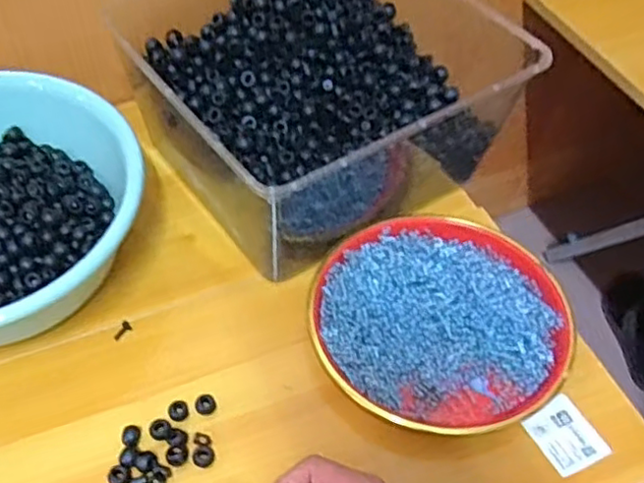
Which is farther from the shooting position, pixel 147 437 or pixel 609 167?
pixel 609 167

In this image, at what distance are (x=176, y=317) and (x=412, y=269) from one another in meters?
0.220

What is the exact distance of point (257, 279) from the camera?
594mm

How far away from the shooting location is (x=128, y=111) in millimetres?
679

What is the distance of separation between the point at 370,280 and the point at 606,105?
1.920 ft

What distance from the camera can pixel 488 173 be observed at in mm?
1200

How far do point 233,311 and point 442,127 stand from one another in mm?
253

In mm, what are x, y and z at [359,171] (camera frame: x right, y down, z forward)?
(30, -55, 591)

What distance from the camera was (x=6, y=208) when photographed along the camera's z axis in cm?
54.6

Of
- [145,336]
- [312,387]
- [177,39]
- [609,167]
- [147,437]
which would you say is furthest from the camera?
[609,167]

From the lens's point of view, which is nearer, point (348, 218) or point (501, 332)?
point (501, 332)

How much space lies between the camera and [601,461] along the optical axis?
50.5 cm

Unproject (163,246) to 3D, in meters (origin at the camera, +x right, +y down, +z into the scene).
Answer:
(-0.156, 0.008, 0.617)

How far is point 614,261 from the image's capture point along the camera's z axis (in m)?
1.225

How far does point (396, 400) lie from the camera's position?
0.514 metres

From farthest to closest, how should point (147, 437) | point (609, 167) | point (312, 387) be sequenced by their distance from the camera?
point (609, 167) → point (312, 387) → point (147, 437)

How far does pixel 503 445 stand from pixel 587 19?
25.16 inches

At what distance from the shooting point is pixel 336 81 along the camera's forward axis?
26.23 inches

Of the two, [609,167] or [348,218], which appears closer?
[348,218]

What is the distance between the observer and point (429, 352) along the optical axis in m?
0.537

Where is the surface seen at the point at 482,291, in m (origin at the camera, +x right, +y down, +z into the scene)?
(0.131, 0.047, 0.550)

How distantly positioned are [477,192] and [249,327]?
743mm

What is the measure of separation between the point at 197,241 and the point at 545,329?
1.055ft
